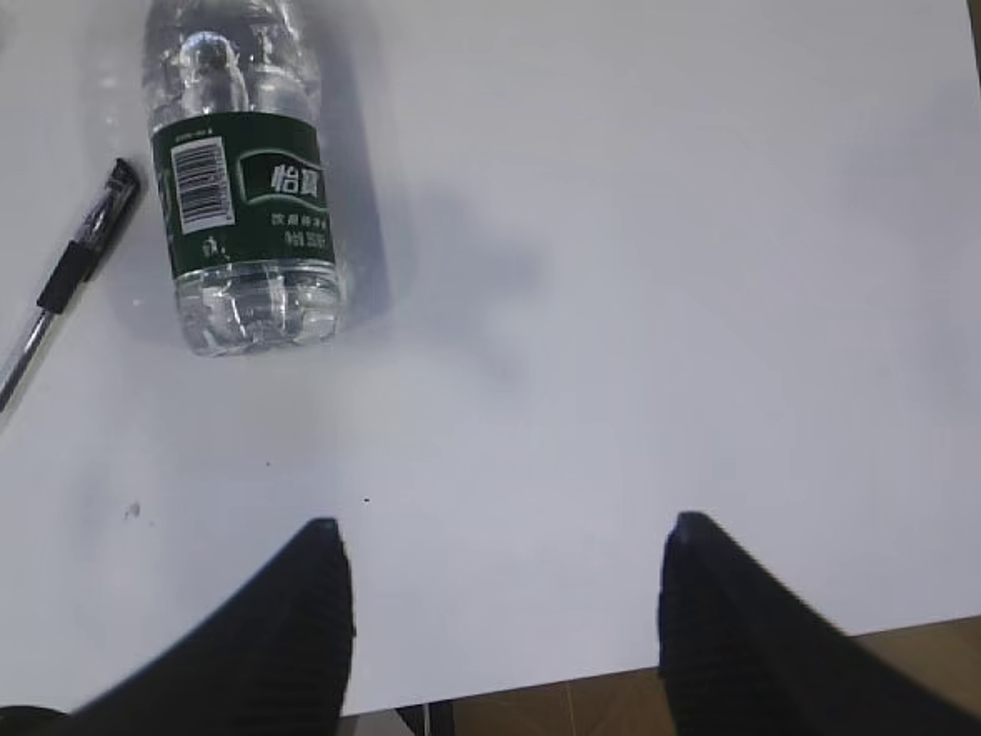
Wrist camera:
**How do I get my jaws over to the bottle at pixel x=230, y=67? Need all three directions.**
9.3 cm left, 4.9 cm up and 21.8 cm forward

**how far is the pen at pixel x=115, y=203 away from the gripper tips**
28.7 cm

